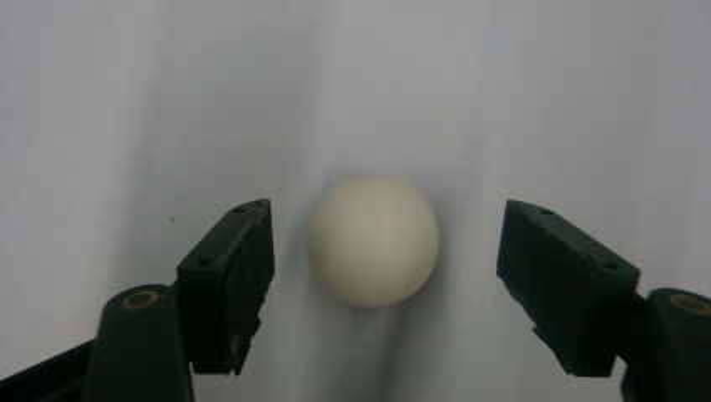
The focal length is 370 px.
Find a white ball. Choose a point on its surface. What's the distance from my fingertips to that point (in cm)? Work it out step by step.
Where the fingertips would meet: pixel (386, 225), depth ~ 11.4 cm
White ball: pixel (374, 235), depth ~ 9.8 cm
Forward = object depth - fingertip depth = 9.8 - 11.4 = -1.6 cm
Right of the fingertips ~ -0.4 cm
Down from the fingertips ~ 0.2 cm
Distance = sqrt(forward**2 + right**2 + down**2) = sqrt((-1.6)**2 + (-0.4)**2 + 0.2**2) = 1.7 cm
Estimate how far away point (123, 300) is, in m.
0.06
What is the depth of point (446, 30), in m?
0.14
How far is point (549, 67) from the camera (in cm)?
13.4
